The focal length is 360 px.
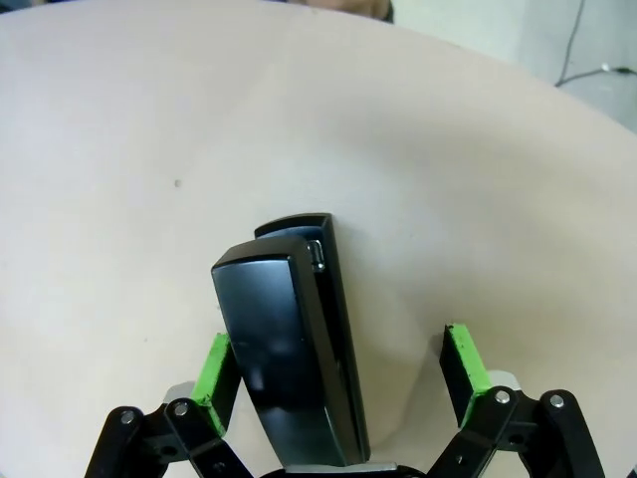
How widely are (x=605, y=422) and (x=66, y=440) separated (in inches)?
14.84

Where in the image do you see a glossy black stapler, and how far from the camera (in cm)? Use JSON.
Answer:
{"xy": [289, 350], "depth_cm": 10.3}

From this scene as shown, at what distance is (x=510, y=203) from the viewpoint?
0.430 feet

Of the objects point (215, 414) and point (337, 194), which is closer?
point (215, 414)

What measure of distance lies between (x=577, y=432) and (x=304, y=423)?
0.085 metres

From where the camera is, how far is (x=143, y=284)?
17.4 centimetres

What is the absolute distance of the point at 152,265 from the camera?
171mm

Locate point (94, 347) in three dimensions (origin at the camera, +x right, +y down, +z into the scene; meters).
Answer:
(-0.139, 0.063, 0.190)

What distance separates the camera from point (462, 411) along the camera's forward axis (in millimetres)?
103

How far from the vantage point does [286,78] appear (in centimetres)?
14.5

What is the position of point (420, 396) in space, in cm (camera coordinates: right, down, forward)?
(4.6, 6.8, 14.9)

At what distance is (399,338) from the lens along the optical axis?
0.147m

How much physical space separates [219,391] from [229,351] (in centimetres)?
1.8

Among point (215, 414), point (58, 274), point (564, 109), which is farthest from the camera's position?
point (58, 274)

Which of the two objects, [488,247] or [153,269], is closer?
[488,247]

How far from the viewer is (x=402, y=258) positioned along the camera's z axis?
0.143 metres

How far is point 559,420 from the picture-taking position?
0.073 m

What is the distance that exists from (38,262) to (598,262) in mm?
318
